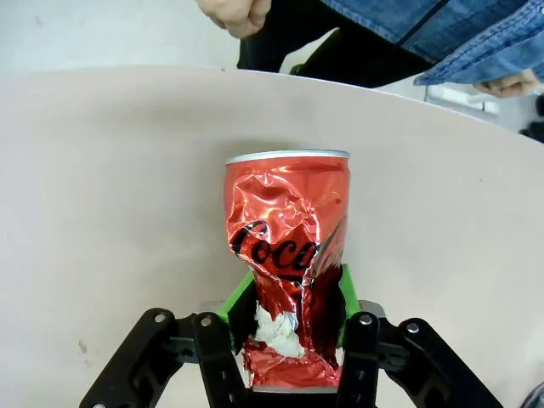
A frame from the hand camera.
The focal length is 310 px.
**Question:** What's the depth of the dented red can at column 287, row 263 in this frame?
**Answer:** The depth is 11.3 cm.

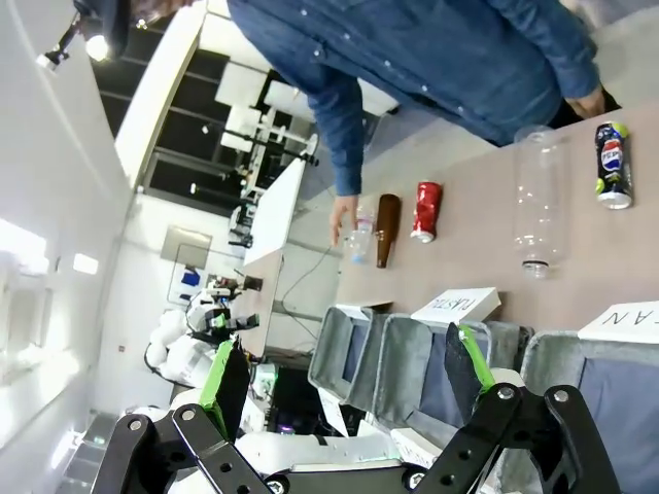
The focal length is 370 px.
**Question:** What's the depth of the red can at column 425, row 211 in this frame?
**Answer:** The depth is 79.4 cm.

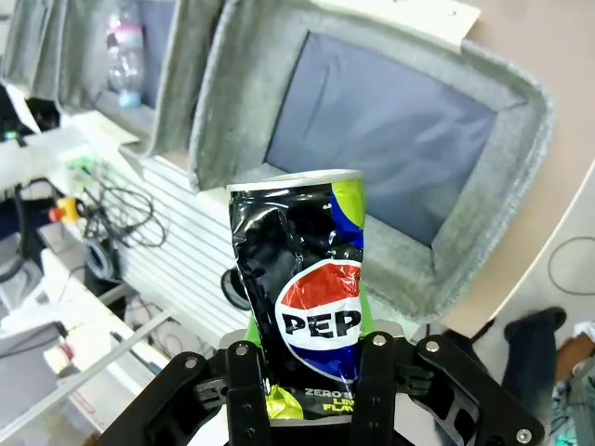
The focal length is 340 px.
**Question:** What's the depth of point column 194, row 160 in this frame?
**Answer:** The depth is 32.4 cm.

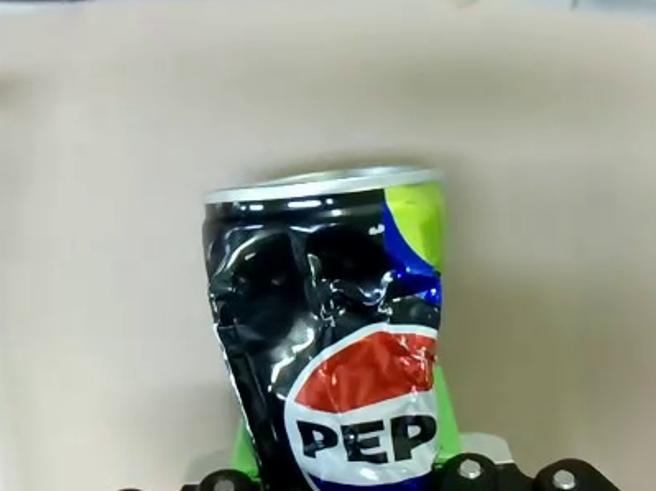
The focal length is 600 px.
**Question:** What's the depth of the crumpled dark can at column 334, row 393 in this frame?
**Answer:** The depth is 11.0 cm.

